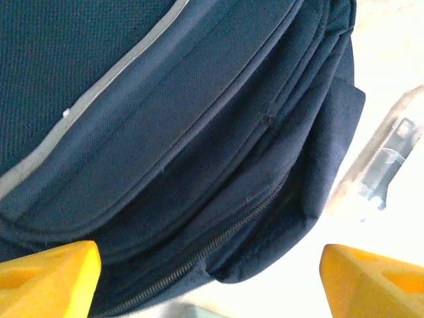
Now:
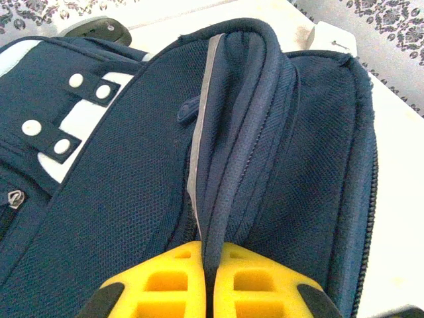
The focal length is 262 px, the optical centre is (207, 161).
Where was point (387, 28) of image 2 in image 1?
out of view
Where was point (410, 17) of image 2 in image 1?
out of view
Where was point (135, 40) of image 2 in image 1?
out of view
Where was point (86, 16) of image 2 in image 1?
out of view
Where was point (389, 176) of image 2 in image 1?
out of view
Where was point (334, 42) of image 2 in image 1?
out of view
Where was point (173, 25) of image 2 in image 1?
out of view
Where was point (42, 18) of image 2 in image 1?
out of view
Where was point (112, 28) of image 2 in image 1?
out of view
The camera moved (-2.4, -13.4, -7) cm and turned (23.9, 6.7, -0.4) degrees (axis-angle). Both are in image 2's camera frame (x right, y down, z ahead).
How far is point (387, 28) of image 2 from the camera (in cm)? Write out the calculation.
Match in image 1: out of view, so can't triangulate
Depth ≈ 55.7 cm
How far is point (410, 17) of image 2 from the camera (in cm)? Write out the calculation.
Match in image 1: out of view, so can't triangulate
Depth ≈ 52.3 cm
